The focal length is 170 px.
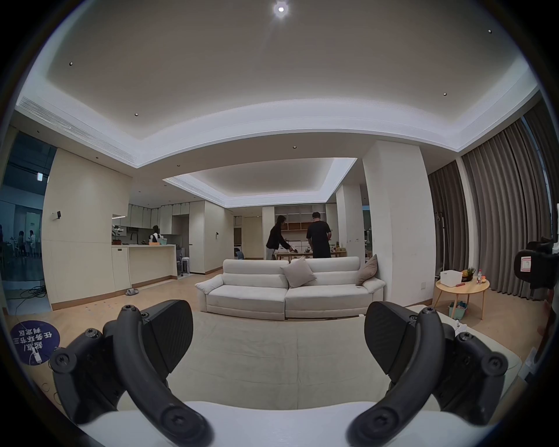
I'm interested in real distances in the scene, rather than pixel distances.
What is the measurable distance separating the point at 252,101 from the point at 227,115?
1.256ft

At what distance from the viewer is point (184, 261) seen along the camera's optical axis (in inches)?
189.09

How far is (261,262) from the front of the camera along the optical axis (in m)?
2.741

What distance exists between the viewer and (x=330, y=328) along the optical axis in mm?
936

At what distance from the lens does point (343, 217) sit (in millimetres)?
4038

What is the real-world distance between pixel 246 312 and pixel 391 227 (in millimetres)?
2166

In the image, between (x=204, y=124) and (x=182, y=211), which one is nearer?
(x=204, y=124)

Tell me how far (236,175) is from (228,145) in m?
1.950

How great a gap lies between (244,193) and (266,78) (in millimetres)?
4413

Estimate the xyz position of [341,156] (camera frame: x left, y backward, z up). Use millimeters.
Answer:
(-1005, -2446, 1114)

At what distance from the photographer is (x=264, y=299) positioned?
2.015 meters

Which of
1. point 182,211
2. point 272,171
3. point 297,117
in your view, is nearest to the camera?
point 297,117

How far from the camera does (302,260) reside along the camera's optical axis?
260.6 cm

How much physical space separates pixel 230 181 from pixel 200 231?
196.3 centimetres

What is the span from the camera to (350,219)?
12.423 feet

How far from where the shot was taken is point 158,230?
5111mm

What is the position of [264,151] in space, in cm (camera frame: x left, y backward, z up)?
(22.5, -229.4, 107.6)

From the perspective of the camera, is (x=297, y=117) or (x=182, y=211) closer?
(x=297, y=117)

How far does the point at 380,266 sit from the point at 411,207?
0.921 m

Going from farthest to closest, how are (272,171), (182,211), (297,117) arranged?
(182,211) → (272,171) → (297,117)

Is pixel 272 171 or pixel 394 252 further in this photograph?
pixel 272 171

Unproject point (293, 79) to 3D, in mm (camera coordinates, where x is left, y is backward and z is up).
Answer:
(-154, -1339, 1575)

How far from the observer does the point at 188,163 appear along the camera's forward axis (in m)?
2.401
